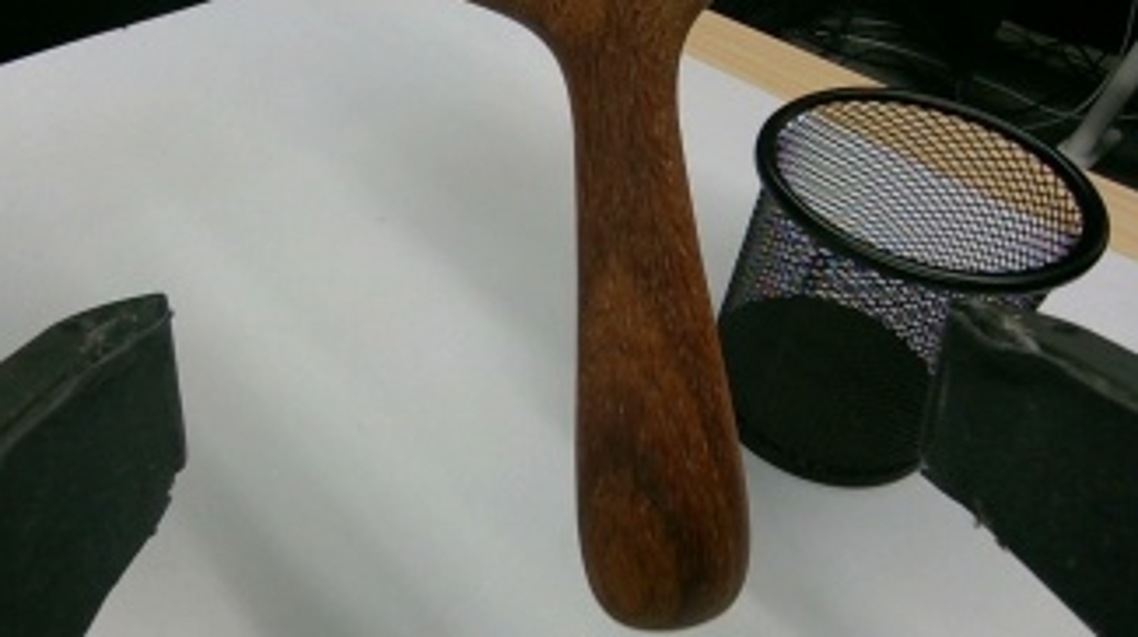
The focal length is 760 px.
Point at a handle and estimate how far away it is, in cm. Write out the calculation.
Position in the image: (660, 484)
Endpoints: (642, 45), (668, 629)
Apparent size = √((668 - 642)² + (629 - 45)²) = 585 px
Real size ≈ 9.9 cm
Depth = focal length × real size / apparent size = 760 × 9.9 / 585 = 12.9 cm
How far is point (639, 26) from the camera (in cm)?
11.6
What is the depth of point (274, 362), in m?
0.28
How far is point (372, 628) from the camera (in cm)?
21.5
